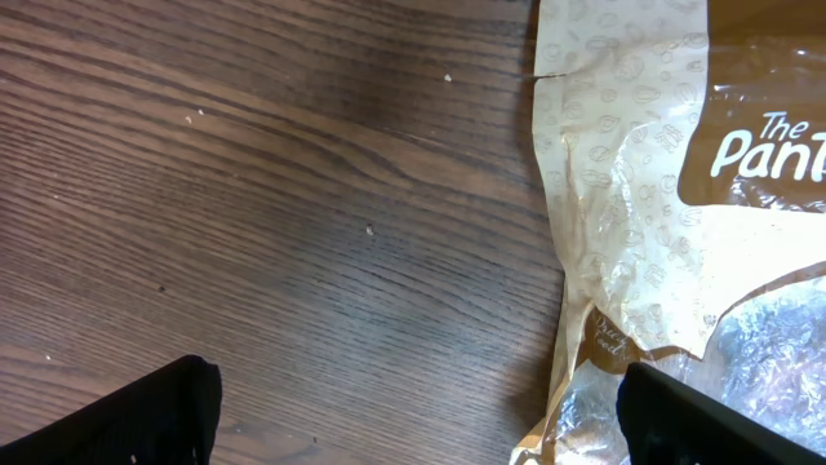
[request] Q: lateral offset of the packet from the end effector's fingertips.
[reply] right by 2.9 inches
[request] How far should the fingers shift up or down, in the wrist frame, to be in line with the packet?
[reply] up by 1.9 inches
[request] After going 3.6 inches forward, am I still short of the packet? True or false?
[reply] false
